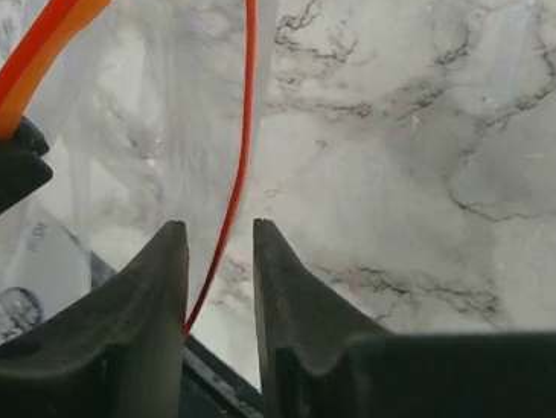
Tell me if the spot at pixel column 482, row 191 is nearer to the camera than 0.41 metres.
Yes
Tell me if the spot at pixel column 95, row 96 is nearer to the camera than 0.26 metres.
No
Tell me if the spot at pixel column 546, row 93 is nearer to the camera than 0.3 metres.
Yes
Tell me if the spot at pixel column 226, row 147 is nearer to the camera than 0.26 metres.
No
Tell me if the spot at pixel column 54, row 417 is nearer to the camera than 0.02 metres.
No
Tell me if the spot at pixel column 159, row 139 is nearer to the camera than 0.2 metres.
No
